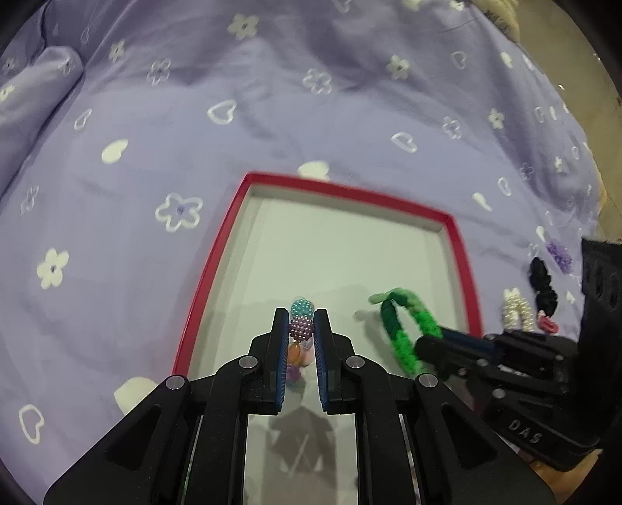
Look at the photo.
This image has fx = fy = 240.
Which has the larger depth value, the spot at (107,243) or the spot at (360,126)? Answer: the spot at (360,126)
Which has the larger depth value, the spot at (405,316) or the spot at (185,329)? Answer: the spot at (405,316)
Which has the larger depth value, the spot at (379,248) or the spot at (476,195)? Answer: the spot at (476,195)
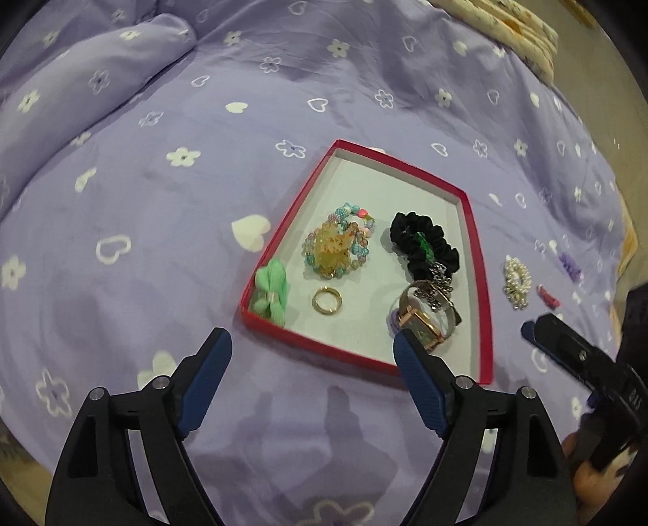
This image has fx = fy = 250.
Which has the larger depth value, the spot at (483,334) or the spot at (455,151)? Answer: the spot at (455,151)
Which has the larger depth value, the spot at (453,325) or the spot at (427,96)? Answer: the spot at (427,96)
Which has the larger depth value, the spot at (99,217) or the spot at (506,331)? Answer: the spot at (506,331)
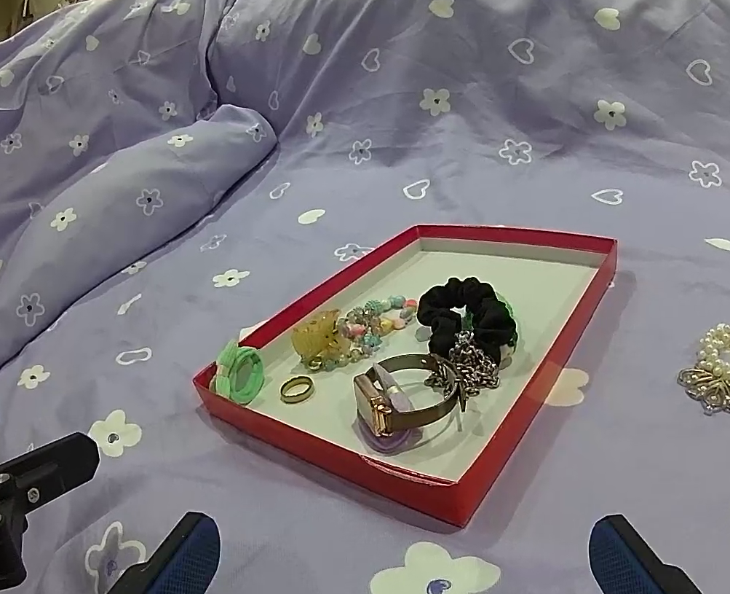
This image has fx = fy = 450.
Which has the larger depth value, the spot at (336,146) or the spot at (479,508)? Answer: the spot at (336,146)
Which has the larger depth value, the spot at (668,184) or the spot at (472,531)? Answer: the spot at (668,184)
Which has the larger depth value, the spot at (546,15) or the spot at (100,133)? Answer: the spot at (100,133)
